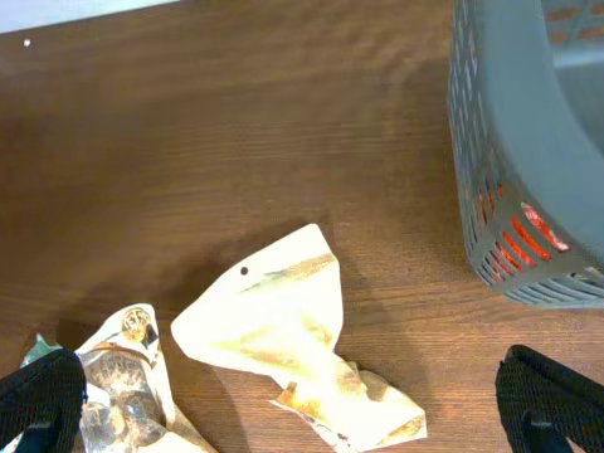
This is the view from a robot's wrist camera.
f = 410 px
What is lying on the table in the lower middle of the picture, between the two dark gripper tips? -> It is a crumpled, cream-coloured piece of thin material that looks like a wrapper or paper.
I need to know which is nearer the camera, the spot at pixel <171, 188> or the spot at pixel <67, 433>. -> spot at pixel <67, 433>
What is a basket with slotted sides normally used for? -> It is normally used for holding, storing or carrying items.
From the camera's point of view, which is nearer: the spot at pixel <137, 217> or the spot at pixel <334, 370>? -> spot at pixel <334, 370>
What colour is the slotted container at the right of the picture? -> It is grey.
Determine whether the crumpled cream wrapper seen at <274, 329> is positioned at a distance of less than 20 cm from the camera. -> No.
Who is nearer to the camera, the spot at pixel <414, 385> or the spot at pixel <176, 167>? -> spot at pixel <414, 385>
